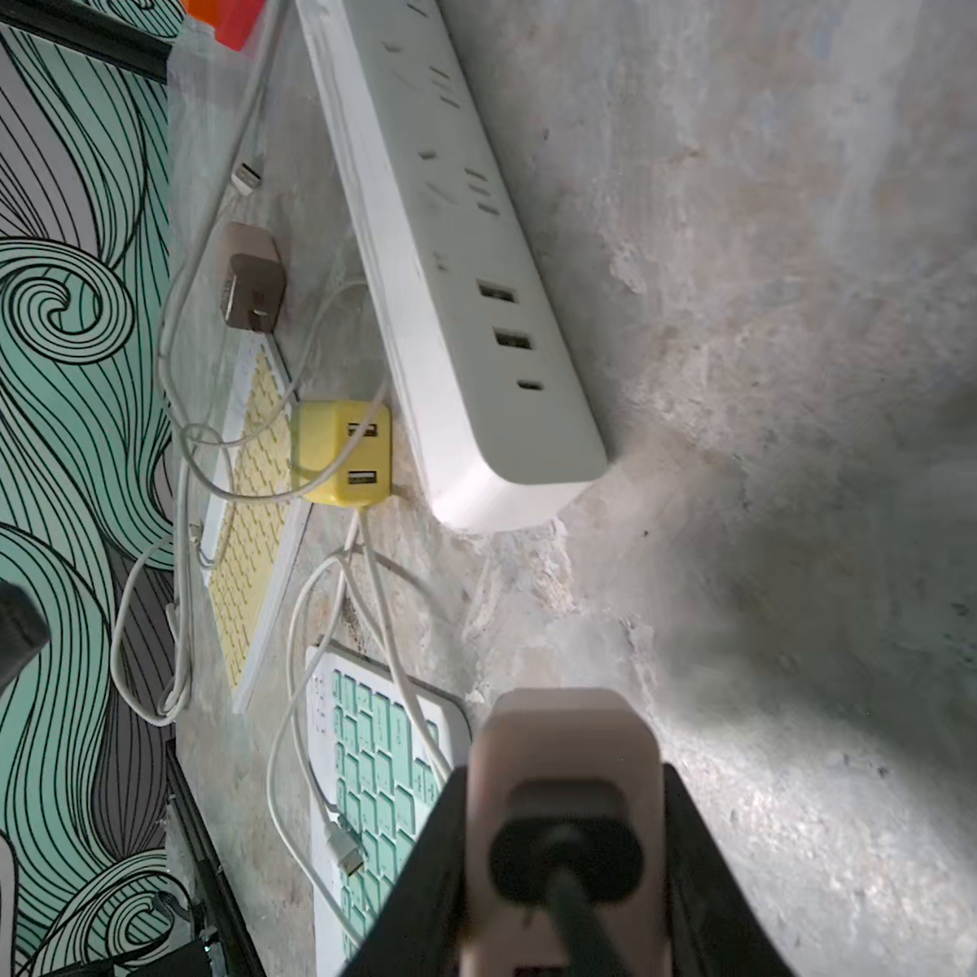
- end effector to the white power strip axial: 79 mm.
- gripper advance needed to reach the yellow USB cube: 134 mm.
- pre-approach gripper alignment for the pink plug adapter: Right by 1 mm, then up by 26 mm.
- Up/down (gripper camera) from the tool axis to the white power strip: Up.
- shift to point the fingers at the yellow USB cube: Left by 85 mm, then up by 2 mm.
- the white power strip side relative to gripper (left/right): Left.
